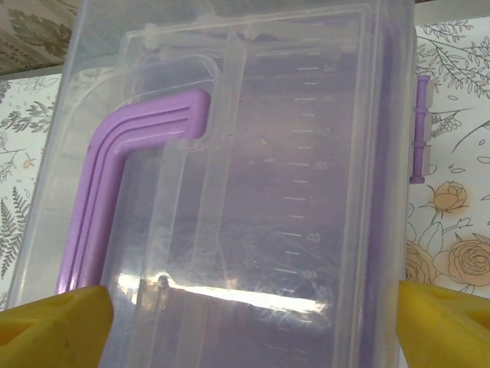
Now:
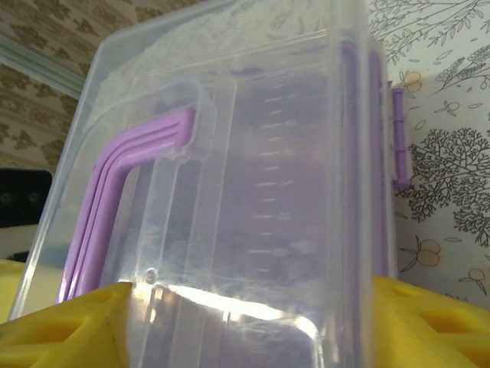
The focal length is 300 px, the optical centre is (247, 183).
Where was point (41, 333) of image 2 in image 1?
on the gripper
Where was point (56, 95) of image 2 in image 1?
out of view
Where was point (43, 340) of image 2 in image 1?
on the gripper
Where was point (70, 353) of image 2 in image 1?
on the gripper
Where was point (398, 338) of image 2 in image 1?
on the gripper
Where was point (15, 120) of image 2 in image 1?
out of view
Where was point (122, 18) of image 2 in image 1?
out of view
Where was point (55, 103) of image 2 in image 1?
out of view
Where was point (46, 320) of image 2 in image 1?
on the gripper
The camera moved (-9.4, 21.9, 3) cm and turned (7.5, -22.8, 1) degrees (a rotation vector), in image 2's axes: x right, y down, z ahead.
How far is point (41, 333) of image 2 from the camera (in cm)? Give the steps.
Match in image 1: it moves with the camera, so can't triangulate
Estimated depth ≈ 6.9 cm
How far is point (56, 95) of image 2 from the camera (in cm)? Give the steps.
Match in image 1: out of view, so can't triangulate
Estimated depth ≈ 75.7 cm
